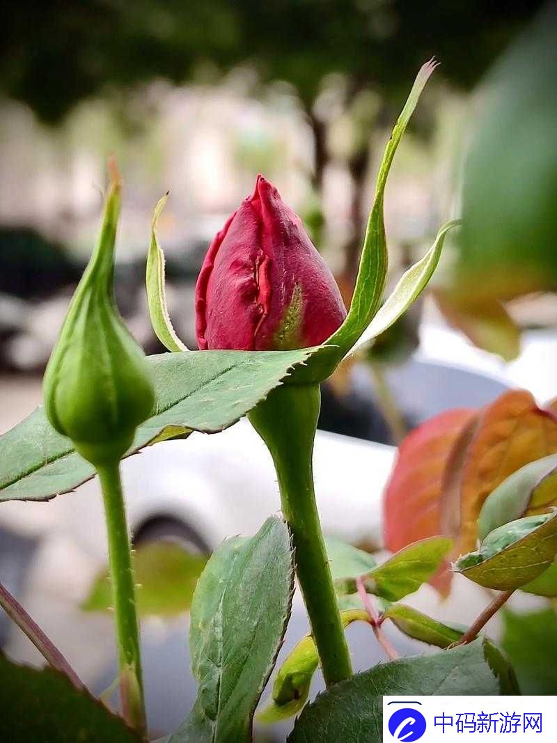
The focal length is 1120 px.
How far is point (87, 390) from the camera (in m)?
0.134
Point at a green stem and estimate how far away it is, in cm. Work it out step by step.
Location: (302, 513)
Edges: (280, 386), (333, 683)
Size in pixels = sqrt((333 - 280)^2 + (683 - 386)^2) = 302 px
Real size ≈ 4.4 cm
Distance = focal length * real size / size in pixels = 1120 * 4.4 / 302 = 16.3 cm
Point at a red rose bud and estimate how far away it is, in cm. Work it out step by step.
Location: (265, 282)
Edges: (257, 177), (271, 349)
Size in pixels = sqrt((271 - 257)^2 + (349 - 177)^2) = 173 px
Real size ≈ 2.5 cm
Distance = focal length * real size / size in pixels = 1120 * 2.5 / 173 = 16.2 cm
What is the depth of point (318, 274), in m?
0.162
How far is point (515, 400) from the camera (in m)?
0.237
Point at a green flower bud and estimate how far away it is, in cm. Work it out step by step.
Location: (97, 358)
Edges: (95, 465), (113, 164)
Size in pixels = sqrt((113 - 95)^2 + (465 - 164)^2) = 302 px
Real size ≈ 3.6 cm
Distance = focal length * real size / size in pixels = 1120 * 3.6 / 302 = 13.4 cm
